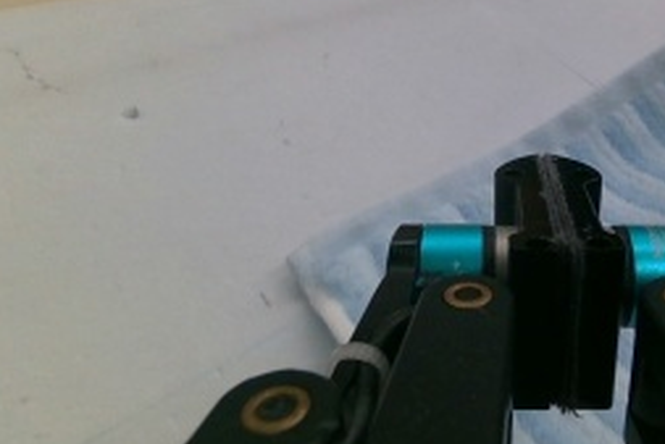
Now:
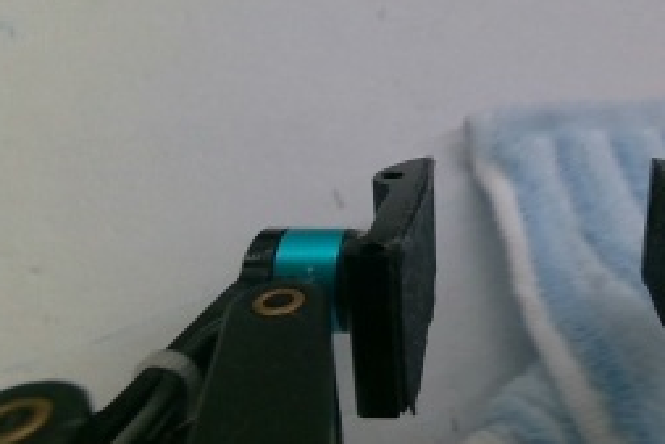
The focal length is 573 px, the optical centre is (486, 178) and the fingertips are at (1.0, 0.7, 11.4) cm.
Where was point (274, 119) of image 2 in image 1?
[205, 244]
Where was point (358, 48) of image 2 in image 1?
[269, 173]
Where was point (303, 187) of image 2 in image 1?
[235, 295]
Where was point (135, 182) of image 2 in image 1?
[96, 315]
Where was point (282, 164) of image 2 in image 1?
[216, 279]
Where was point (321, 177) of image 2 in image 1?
[249, 284]
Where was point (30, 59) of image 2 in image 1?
out of view
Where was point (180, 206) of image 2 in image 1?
[136, 328]
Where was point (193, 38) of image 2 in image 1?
[130, 188]
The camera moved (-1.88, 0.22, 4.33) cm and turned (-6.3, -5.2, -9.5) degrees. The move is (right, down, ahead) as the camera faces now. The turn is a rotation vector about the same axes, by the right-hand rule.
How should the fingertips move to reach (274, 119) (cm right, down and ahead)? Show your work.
In image 1: (205, 244)
Lens distortion: small
Without the rotation = (205, 244) rotated by (6.3, 5.2, 9.5) degrees = (266, 139)
Parallax in y = 139 - 119 = 20 px
Pixels from centre = 139 - 178 = -39 px
Depth = (focal length × move down - pixels from centre × move ahead) / parallax = (573 × 0.22 - (-39) × 4.33) / 20 = (126.06 - (-168.87)) / 20 = 294.93 / 20 = 14.7 cm
Right of the camera = (x - centre x) × depth / focal length = (274 - 486) × 14.7 / 573 = -5.4 cm
Down from the camera = (y - centre y) × depth / focal length = (119 - 178) × 14.7 / 573 = -1.5 cm
From the fingertips = (right, down, depth) - fingertips = (-5.4, -1.5, 14.7) - (1.0, 0.7, 11.4) = (-6.4, -2.2, 3.3) cm
Would closing now pinch that exact spot? no
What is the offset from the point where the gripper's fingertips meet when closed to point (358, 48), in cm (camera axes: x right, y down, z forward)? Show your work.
In image 1: (269, 173)
Lens distortion: small
Without the rotation = (269, 173) rotated by (6.3, 5.2, 9.5) degrees = (333, 80)
Parallax in y = 80 - 48 = 32 px
Pixels from centre = 80 - 178 = -98 px
Depth = (focal length × move down - pixels from centre × move ahead) / parallax = (573 × 0.22 - (-98) × 4.33) / 32 = (126.06 - (-424.34)) / 32 = 550.4 / 32 = 17.2 cm
Right of the camera = (x - centre x) × depth / focal length = (358 - 486) × 17.2 / 573 = -3.8 cm
Down from the camera = (y - centre y) × depth / focal length = (48 - 178) × 17.2 / 573 = -3.9 cm
From the fingertips = (right, down, depth) - fingertips = (-3.8, -3.9, 17.2) - (1.0, 0.7, 11.4) = (-4.8, -4.6, 5.8) cm
Would closing now pinch that exact spot? no
